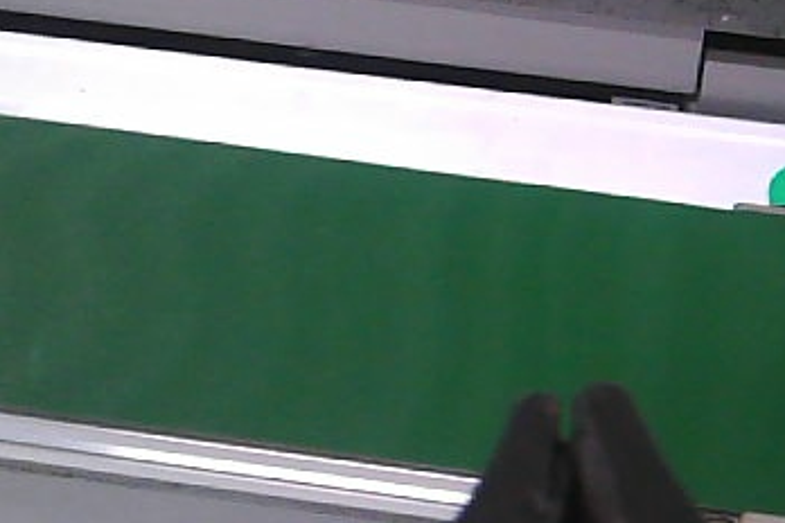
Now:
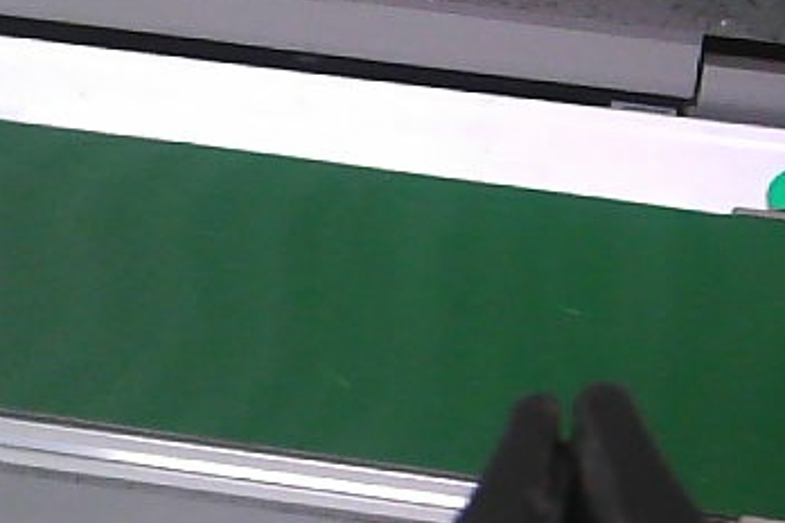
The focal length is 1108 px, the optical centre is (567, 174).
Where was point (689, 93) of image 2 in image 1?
[691, 89]
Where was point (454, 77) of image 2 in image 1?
[456, 73]
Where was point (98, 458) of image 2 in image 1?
[100, 454]
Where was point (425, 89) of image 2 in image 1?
[426, 84]
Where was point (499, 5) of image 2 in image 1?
[500, 1]
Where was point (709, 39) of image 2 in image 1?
[710, 34]
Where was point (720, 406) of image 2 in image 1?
[723, 403]
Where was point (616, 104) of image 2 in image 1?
[618, 100]
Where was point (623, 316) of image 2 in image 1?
[625, 313]
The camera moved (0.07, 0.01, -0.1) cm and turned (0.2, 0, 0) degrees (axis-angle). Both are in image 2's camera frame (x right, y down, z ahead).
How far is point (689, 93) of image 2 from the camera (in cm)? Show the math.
Match in image 1: (691, 89)
Lens distortion: small
Corrected for the turn = (691, 89) rotated by (-0.2, 0, 0) degrees = (691, 93)
Disparity in x = 691 - 689 = 2 px, too small to triangulate
Depth ≈ 64.0 cm
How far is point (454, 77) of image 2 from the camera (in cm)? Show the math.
Match in image 1: (456, 73)
Lens distortion: small
Corrected for the turn = (456, 73) rotated by (-0.2, 0, 0) degrees = (456, 77)
Disparity in x = 456 - 454 = 2 px, too small to triangulate
Depth ≈ 65.2 cm
